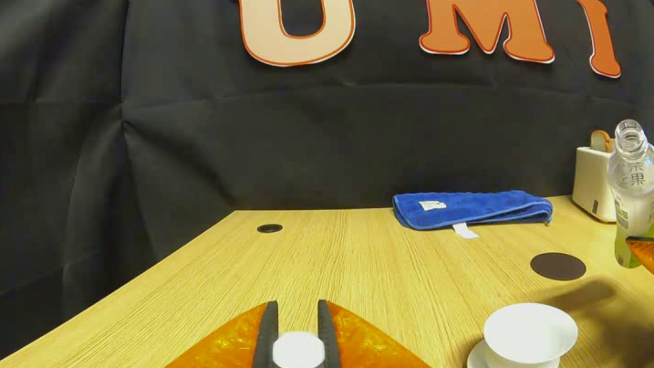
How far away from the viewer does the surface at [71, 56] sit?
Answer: Around 39.1cm.
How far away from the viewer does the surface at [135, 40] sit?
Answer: Around 55.8cm.
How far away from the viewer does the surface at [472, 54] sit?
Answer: Around 54.6cm.
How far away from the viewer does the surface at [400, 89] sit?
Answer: Around 61.2cm.
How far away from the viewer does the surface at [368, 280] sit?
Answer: Around 38.3cm.
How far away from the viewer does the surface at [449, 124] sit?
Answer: Around 61.8cm.
